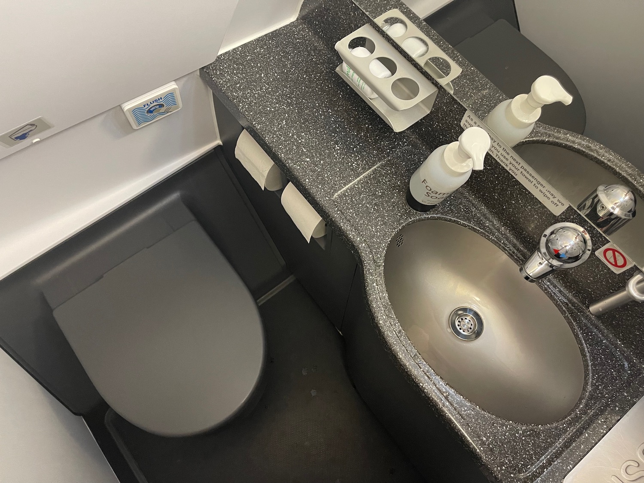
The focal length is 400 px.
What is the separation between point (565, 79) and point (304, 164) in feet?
1.58

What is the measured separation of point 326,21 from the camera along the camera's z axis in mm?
926

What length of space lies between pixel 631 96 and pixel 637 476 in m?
0.56

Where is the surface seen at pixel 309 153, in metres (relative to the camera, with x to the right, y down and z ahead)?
(-0.03, -0.19, 0.85)

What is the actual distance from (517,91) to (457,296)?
16.5 inches

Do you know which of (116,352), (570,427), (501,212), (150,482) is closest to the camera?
(570,427)

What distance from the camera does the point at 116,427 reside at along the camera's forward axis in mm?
1255

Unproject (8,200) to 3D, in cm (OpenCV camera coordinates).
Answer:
(-69, -9, 87)

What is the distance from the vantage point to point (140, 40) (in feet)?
2.31

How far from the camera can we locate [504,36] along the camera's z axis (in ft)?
2.23

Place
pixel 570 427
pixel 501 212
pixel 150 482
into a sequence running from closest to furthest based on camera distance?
pixel 570 427 → pixel 501 212 → pixel 150 482

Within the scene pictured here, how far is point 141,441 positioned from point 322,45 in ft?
4.25

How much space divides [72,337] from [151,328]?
18 centimetres

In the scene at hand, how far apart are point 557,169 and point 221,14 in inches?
27.2

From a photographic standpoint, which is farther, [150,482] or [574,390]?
[150,482]

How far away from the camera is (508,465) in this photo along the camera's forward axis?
2.08ft

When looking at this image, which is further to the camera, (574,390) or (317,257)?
(317,257)

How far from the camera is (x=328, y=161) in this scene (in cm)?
84

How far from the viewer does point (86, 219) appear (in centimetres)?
110

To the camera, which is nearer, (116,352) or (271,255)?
(116,352)

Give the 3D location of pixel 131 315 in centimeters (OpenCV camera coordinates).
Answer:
(-48, 19, 100)

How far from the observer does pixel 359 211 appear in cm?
79

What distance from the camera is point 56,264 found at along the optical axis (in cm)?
106
